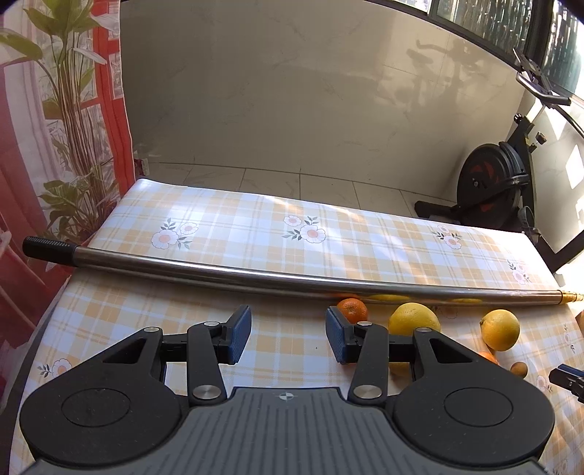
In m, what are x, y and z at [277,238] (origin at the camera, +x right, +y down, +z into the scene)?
(-0.014, -0.013, 0.389)

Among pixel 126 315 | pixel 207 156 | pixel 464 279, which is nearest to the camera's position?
pixel 126 315

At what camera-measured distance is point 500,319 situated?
0.265 meters

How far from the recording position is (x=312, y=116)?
123.6cm

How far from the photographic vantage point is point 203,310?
0.290 meters

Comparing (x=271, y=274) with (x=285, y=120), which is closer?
(x=271, y=274)

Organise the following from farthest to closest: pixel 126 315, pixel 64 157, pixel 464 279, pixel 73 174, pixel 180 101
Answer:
pixel 180 101
pixel 73 174
pixel 64 157
pixel 464 279
pixel 126 315

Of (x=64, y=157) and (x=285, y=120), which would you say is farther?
(x=285, y=120)

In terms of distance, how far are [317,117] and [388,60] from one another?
0.467 meters

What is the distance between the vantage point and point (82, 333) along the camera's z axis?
237 millimetres

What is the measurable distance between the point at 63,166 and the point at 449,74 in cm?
162.1

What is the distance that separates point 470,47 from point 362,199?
1.071 metres

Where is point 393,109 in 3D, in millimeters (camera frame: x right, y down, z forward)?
(535, -692, 1173)

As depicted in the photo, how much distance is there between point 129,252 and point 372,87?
1263 mm

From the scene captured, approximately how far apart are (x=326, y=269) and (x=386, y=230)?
15.2 centimetres

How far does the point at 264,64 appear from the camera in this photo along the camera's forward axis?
1058mm

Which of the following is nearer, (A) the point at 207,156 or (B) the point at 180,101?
(B) the point at 180,101

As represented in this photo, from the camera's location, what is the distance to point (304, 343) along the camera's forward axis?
0.279 meters

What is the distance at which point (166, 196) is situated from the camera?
1.421ft

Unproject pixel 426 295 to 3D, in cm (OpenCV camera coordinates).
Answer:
(17.7, 6.1, 31.1)

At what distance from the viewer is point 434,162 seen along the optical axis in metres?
1.346

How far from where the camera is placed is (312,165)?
142.5 centimetres

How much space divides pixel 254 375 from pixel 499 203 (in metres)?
1.272
